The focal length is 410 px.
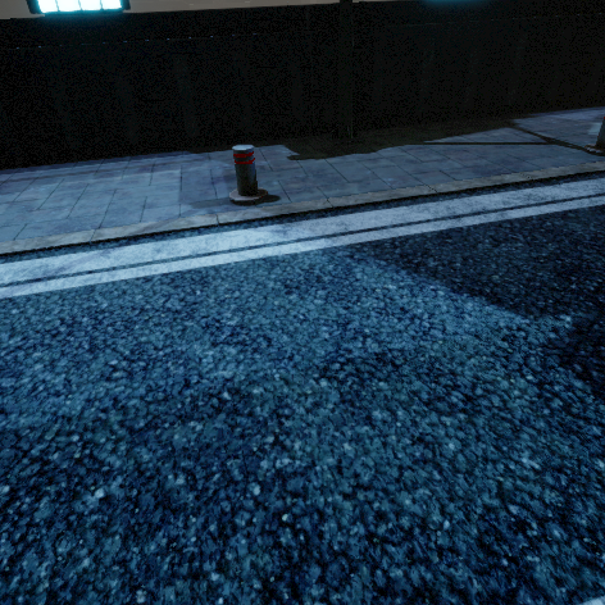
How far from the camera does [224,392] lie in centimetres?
235

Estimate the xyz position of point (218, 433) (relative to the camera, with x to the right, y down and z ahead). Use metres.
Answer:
(-0.42, 0.65, 2.13)

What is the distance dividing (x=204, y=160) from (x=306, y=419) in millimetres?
5129

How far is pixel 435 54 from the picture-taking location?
6802 mm

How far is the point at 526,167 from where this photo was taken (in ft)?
17.2

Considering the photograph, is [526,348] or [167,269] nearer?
[526,348]

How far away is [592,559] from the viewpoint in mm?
1613

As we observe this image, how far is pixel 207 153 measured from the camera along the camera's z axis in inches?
258

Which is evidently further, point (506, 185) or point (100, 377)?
point (506, 185)

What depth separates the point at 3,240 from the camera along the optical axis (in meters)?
4.14

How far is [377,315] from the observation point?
285 centimetres

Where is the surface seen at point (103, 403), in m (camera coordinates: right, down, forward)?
(-1.11, 0.55, 2.33)

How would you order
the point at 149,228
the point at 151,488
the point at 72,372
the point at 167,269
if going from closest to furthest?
the point at 151,488 → the point at 72,372 → the point at 167,269 → the point at 149,228

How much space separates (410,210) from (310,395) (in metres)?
2.71

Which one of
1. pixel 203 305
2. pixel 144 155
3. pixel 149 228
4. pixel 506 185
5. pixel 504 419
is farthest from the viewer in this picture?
pixel 144 155

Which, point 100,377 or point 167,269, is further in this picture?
point 167,269

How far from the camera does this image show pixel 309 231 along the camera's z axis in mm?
3986

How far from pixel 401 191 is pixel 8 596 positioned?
449cm

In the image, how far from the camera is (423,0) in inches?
253

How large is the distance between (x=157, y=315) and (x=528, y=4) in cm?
830

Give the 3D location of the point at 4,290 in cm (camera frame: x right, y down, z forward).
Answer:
(-244, -11, 335)

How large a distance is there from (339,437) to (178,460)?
78 centimetres

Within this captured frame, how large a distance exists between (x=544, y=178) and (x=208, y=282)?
13.8ft
